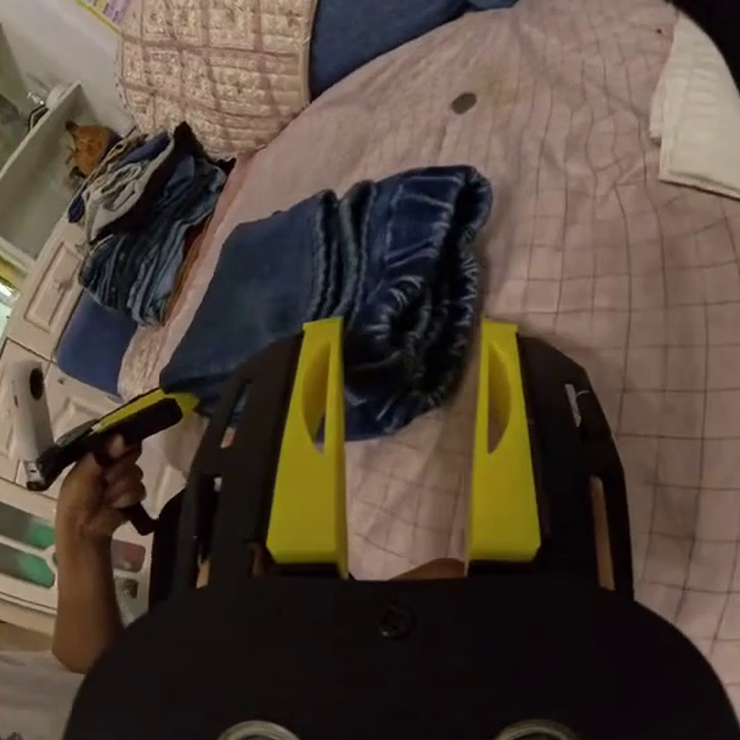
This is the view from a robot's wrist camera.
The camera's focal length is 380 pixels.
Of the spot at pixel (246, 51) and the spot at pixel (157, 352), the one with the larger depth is the spot at pixel (157, 352).
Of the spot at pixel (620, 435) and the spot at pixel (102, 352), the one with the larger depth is the spot at pixel (102, 352).
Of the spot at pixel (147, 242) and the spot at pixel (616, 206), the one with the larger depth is the spot at pixel (147, 242).
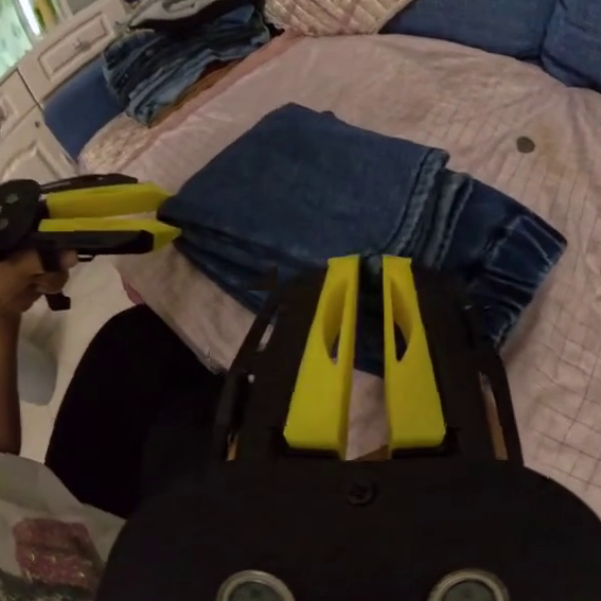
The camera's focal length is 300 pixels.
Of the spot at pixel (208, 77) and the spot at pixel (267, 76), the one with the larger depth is the spot at pixel (208, 77).
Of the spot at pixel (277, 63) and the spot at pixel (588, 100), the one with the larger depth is the spot at pixel (277, 63).
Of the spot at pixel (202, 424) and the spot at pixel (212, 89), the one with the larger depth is the spot at pixel (212, 89).
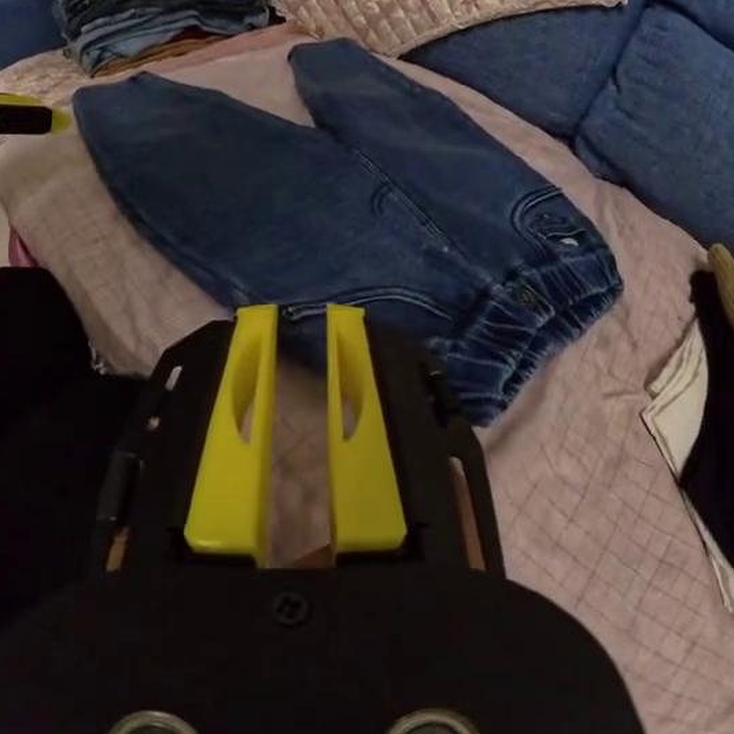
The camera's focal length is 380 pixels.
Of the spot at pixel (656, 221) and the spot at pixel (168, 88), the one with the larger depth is the spot at pixel (656, 221).
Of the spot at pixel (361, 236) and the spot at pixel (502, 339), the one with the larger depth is the spot at pixel (361, 236).
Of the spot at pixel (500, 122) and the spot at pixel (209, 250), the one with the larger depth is the spot at pixel (500, 122).
